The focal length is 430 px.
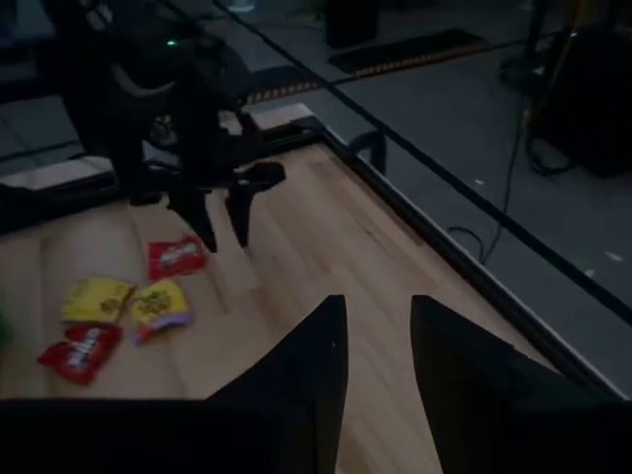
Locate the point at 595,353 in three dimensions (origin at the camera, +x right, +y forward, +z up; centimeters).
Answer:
(97.4, 142.2, -40.6)

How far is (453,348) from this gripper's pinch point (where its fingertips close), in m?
0.035

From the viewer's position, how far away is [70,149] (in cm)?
267.4

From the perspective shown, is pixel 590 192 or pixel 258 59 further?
pixel 258 59

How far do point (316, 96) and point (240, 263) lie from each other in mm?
2626

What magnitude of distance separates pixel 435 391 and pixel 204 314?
1.699 feet

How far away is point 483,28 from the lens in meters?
3.991

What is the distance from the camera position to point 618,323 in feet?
4.936

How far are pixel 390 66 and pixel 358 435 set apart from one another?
3375mm

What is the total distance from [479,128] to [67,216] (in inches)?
95.98

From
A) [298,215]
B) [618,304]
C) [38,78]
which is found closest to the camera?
[298,215]

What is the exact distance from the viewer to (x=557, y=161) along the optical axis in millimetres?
2263

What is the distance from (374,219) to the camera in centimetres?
69.8

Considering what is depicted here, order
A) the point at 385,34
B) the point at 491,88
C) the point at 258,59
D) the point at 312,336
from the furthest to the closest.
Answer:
1. the point at 385,34
2. the point at 258,59
3. the point at 491,88
4. the point at 312,336

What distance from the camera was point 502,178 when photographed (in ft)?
7.252

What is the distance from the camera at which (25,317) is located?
0.579m

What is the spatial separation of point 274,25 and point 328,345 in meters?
4.660

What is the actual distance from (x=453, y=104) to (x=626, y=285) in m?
1.677

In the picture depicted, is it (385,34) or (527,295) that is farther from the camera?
(385,34)

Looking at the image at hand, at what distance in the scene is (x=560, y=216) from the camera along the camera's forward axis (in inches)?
76.79

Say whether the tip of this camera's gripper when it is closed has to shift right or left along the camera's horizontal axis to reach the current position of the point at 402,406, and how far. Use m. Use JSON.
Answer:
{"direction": "right", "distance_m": 0.077}

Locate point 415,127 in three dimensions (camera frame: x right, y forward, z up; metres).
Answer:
(0.626, 2.657, 0.688)

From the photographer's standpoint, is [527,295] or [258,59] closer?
[527,295]

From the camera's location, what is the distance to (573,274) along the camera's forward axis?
1681 mm

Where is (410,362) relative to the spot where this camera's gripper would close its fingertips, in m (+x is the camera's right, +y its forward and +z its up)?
(0.095, 0.393, -0.130)

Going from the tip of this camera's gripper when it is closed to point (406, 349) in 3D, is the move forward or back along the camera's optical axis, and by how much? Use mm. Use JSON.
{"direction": "forward", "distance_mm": 405}

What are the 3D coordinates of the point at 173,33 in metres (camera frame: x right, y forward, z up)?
(-0.168, 0.514, 0.240)
